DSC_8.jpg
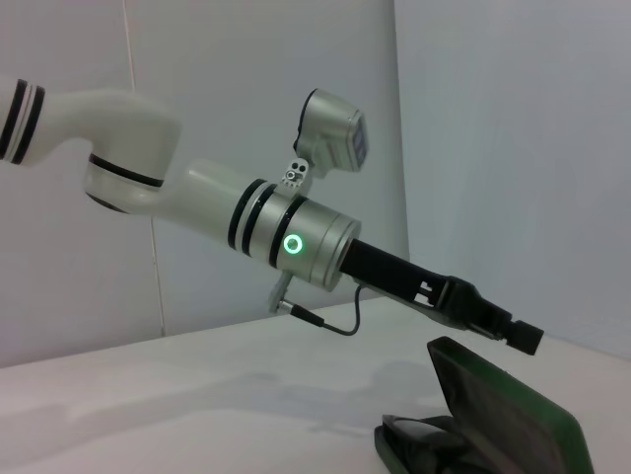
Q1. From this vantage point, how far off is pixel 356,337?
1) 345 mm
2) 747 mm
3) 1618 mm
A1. 2)

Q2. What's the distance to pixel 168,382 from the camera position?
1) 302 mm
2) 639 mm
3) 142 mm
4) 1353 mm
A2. 2)

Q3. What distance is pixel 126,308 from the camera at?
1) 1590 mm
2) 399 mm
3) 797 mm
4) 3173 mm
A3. 3)

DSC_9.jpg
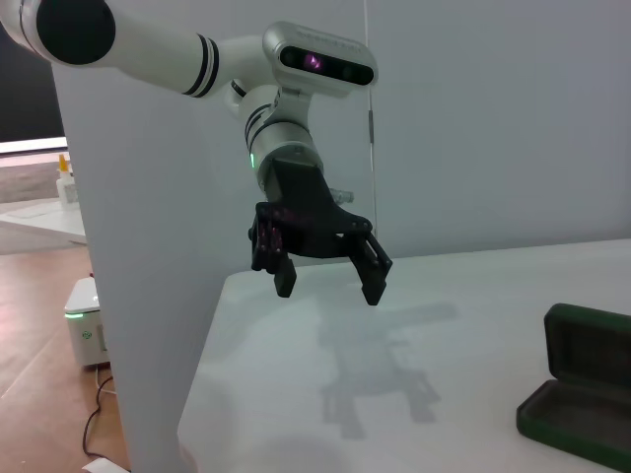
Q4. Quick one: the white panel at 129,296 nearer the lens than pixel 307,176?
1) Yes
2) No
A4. 2)

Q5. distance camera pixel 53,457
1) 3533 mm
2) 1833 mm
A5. 2)

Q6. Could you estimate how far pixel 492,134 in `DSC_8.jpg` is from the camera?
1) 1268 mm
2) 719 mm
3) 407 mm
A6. 2)

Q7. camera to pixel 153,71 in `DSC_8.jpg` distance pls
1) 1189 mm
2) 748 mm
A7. 2)

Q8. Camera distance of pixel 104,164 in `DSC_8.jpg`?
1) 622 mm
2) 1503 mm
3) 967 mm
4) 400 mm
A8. 4)

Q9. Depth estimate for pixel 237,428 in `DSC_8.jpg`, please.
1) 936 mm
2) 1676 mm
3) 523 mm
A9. 3)

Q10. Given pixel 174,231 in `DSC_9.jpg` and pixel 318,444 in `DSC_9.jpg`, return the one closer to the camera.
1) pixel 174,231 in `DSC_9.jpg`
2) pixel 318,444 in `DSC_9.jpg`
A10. 2)

